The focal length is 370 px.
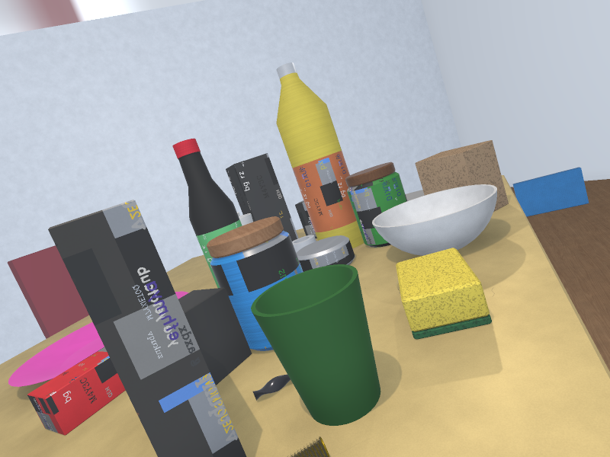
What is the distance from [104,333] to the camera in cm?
18.2

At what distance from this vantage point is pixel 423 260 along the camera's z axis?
34.0 centimetres

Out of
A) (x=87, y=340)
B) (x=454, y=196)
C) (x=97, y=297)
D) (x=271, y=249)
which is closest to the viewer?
(x=97, y=297)

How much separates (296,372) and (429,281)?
136 mm

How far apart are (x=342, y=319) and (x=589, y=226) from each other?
8.703 ft

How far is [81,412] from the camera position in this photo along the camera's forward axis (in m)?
0.342

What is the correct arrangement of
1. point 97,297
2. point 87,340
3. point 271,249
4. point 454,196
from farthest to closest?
point 87,340
point 454,196
point 271,249
point 97,297

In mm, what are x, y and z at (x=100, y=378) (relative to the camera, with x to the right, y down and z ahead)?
(-200, 147, 360)

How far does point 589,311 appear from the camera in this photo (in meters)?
1.477

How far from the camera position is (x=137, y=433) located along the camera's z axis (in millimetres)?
293

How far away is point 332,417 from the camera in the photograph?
0.728 feet

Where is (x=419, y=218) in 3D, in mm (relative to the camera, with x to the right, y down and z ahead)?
(163, -15, 523)

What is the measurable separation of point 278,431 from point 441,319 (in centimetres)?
14.0

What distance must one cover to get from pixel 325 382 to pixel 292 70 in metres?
0.503

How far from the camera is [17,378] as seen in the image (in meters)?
0.480

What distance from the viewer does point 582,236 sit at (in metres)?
2.138

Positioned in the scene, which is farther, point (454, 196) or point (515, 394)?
point (454, 196)

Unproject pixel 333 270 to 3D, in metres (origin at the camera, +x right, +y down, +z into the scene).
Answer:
(0.020, 0.029, 0.256)

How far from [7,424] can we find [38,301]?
2055mm

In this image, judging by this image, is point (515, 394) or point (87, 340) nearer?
point (515, 394)

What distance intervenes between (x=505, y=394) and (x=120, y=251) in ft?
0.717

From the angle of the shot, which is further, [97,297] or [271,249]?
[271,249]

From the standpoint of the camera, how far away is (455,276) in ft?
0.933
